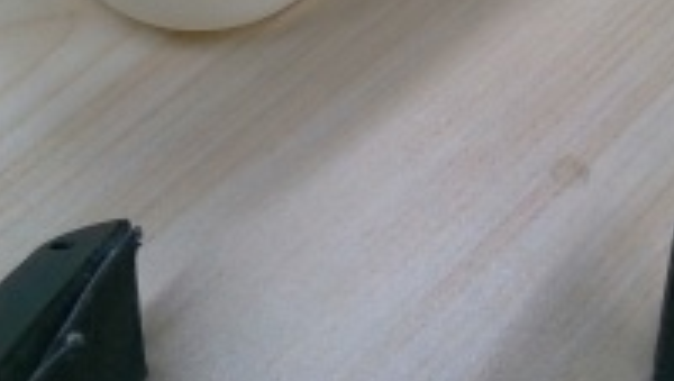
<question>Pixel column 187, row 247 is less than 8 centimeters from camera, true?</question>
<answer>no</answer>
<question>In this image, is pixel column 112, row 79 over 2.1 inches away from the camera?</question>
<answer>yes</answer>
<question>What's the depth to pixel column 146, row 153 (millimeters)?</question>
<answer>123 millimeters</answer>
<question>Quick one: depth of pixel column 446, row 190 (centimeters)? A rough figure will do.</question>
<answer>12 centimeters</answer>
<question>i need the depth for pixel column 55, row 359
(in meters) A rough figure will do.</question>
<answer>0.07 meters</answer>
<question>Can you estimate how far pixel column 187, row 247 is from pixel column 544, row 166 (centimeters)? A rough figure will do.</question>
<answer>6 centimeters</answer>
